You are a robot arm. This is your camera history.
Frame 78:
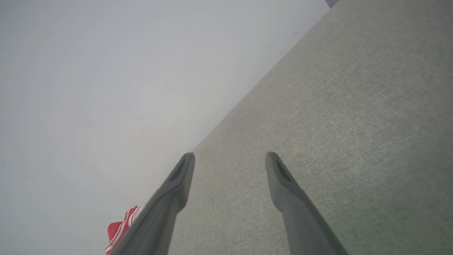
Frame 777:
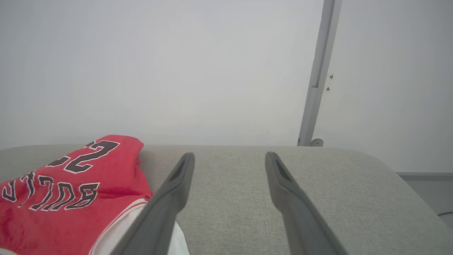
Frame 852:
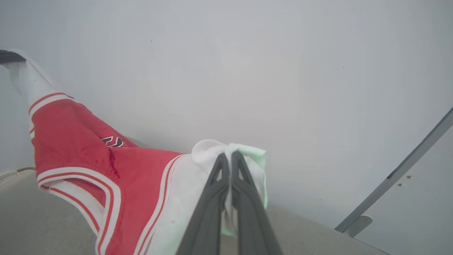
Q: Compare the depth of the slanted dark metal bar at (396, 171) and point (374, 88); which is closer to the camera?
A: point (374, 88)
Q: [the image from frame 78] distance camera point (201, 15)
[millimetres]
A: 445
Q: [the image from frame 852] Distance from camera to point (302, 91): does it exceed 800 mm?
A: no
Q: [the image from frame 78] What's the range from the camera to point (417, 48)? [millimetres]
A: 155
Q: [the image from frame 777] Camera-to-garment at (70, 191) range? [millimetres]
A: 253
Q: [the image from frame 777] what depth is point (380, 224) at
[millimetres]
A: 242
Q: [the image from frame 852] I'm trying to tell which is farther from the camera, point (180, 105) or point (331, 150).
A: point (180, 105)
